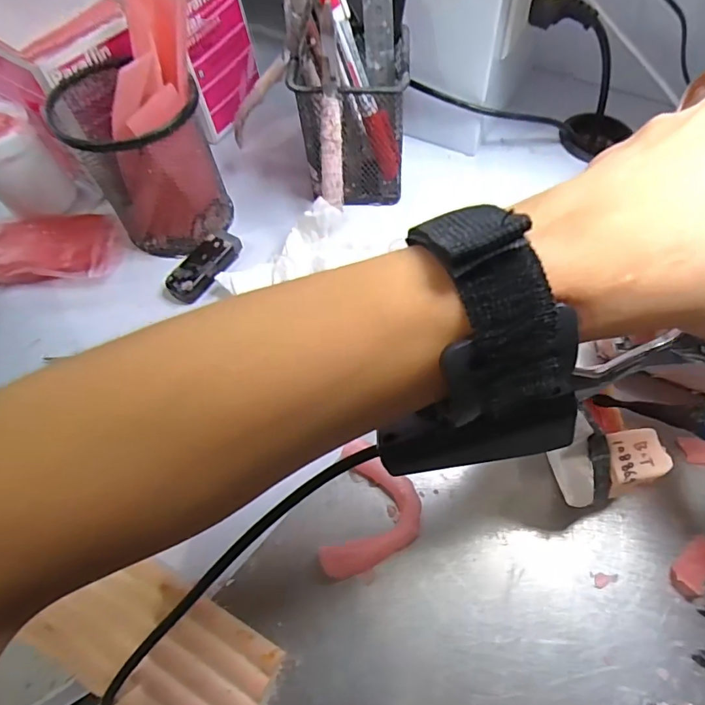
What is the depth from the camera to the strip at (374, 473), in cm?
25.9
